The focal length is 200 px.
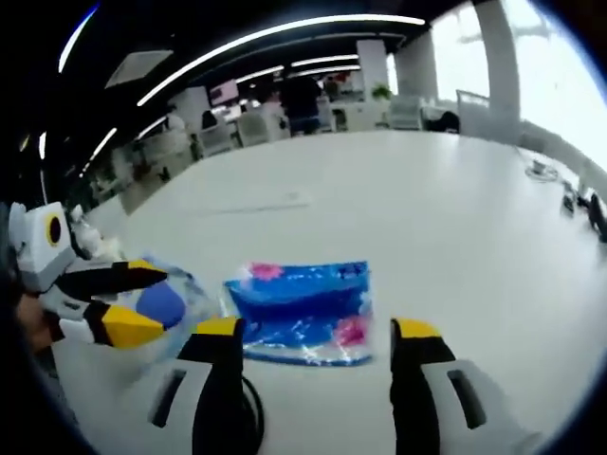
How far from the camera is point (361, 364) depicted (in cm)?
13.3

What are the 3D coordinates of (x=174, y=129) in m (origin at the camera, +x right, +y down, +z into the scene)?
(-2.265, -1.670, 2.401)

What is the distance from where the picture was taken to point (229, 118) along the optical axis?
2891 millimetres

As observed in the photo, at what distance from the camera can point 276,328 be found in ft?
0.537

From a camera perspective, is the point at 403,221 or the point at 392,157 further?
the point at 392,157

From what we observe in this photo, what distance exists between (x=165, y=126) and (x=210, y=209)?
3.370m

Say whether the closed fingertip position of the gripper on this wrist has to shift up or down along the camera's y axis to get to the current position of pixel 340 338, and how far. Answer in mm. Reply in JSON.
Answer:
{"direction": "down", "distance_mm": 34}

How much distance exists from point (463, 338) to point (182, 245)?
41.6 centimetres

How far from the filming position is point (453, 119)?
1.508 m

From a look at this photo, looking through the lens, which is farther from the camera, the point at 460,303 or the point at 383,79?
the point at 383,79

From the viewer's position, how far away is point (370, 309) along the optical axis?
0.555ft

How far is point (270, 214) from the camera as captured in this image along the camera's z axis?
0.334m

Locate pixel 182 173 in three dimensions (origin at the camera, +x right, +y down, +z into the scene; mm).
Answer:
(-630, -279, 800)

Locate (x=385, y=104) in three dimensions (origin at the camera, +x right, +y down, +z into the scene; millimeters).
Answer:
(1028, -1802, 2323)

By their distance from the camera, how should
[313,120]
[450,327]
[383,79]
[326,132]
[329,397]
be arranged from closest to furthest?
[329,397] → [450,327] → [313,120] → [326,132] → [383,79]

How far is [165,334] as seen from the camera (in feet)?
0.540

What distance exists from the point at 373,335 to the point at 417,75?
525.4cm

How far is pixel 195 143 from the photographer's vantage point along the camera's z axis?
9.360ft

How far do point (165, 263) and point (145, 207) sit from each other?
53.5 cm

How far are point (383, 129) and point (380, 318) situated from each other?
9.866 feet

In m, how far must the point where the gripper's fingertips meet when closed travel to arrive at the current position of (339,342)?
0.044

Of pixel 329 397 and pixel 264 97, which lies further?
pixel 264 97

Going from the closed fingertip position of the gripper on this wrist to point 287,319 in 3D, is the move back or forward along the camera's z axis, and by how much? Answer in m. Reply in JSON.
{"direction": "forward", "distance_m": 0.039}

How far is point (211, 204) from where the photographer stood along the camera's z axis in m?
0.421

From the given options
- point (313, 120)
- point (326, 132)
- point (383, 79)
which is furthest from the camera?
point (383, 79)

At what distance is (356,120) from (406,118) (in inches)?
29.26

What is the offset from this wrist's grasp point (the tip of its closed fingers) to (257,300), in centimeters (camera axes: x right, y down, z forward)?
(-6.0, 0.5, 3.8)
